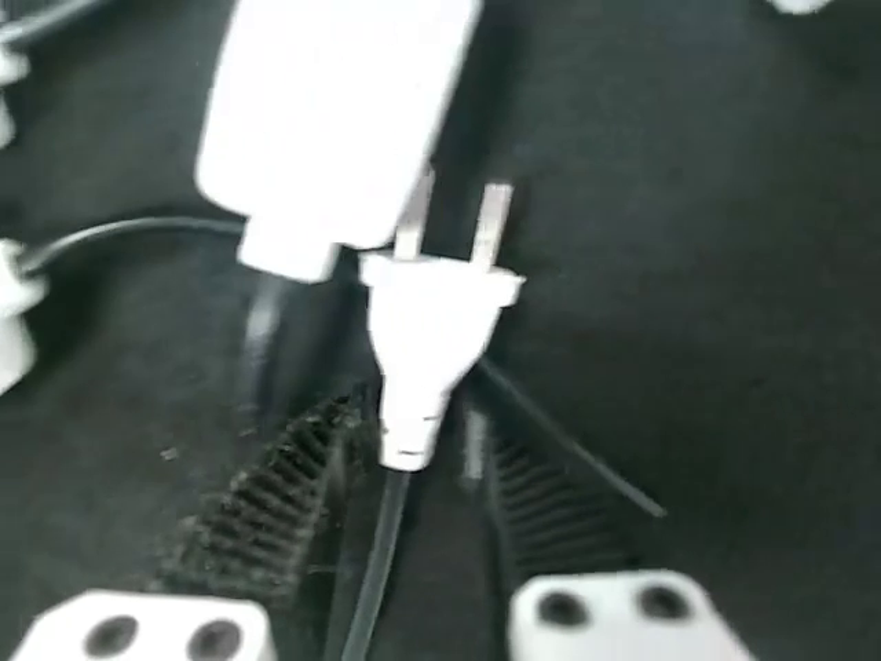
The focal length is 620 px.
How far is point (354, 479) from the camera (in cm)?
10.9
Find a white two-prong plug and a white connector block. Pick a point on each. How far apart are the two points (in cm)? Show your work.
White two-prong plug: at (435, 306), depth ≈ 9.6 cm
White connector block: at (19, 295), depth ≈ 9.8 cm
Gap across the image ≈ 6.6 cm
Depth gap = 9.8 − 9.6 = 0.2 cm
Total distance = √(gap across the image² + depth gap²) = √(6.6² + 0.2²) = 6.6 cm
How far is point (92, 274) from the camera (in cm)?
10.4
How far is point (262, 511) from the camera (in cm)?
9.3
